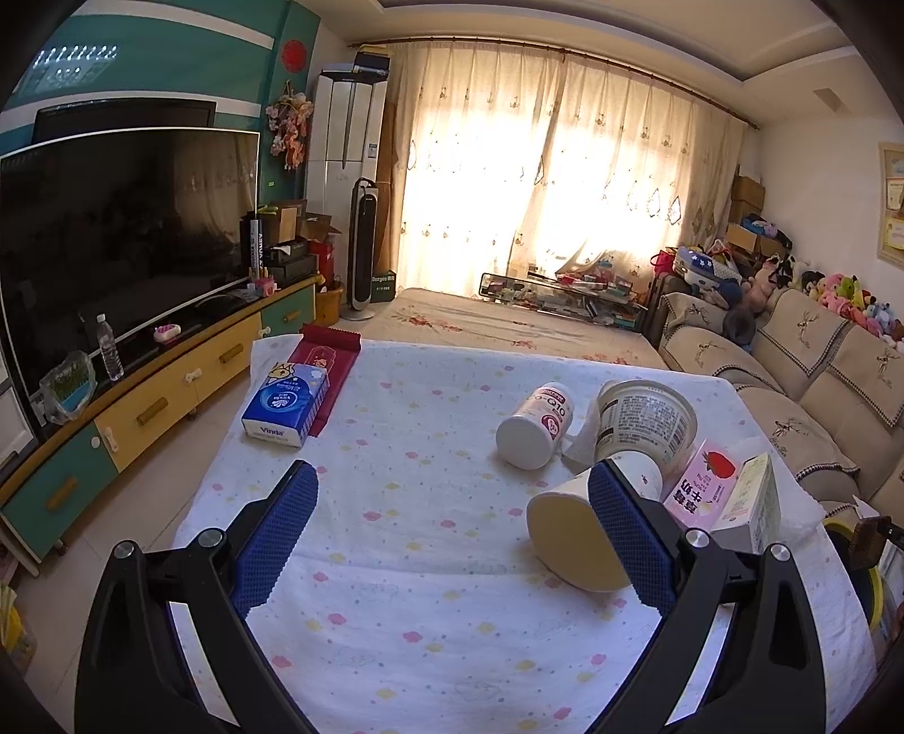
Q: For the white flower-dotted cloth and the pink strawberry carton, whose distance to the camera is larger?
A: the pink strawberry carton
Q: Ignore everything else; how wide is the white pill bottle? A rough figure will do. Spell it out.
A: four centimetres
